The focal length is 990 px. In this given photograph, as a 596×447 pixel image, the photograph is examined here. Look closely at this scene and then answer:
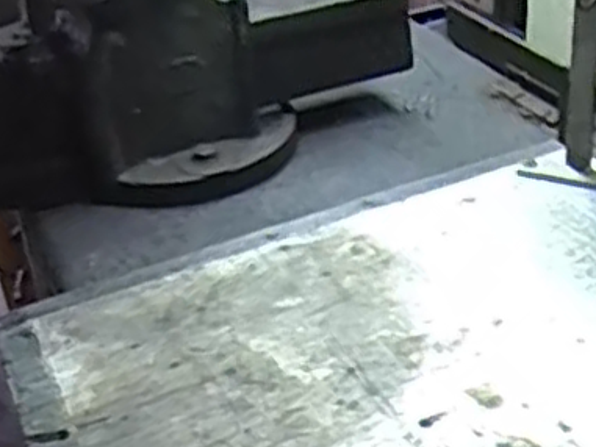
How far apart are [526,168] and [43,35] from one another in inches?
18.88

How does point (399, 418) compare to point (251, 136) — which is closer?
point (399, 418)

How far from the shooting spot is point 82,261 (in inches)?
37.30

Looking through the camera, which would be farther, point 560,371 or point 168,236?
point 168,236

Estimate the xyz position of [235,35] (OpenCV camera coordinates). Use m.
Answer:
(-0.061, -0.185, 0.981)

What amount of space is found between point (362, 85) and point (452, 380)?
1.732ft

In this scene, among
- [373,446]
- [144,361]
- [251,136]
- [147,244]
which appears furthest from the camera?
[251,136]

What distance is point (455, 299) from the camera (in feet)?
2.588

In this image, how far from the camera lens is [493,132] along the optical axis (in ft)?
3.624

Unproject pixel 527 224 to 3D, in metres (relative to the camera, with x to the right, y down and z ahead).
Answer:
(0.203, 0.001, 0.871)

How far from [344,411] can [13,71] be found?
490 mm

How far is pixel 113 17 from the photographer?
0.925 m

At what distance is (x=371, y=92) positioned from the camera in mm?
1173

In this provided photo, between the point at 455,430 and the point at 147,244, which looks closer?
the point at 455,430

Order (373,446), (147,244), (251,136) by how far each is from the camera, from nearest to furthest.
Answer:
1. (373,446)
2. (147,244)
3. (251,136)

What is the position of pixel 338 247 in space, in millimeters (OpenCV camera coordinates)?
(36, 22, 870)

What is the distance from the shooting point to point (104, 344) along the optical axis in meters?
0.790

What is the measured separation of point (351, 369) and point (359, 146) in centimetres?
41.9

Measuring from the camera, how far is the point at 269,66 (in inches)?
40.85

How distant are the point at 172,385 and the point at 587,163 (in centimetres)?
45.5

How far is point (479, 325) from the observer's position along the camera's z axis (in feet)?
2.491

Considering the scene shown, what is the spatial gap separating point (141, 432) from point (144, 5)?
424 mm

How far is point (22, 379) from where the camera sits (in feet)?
2.517
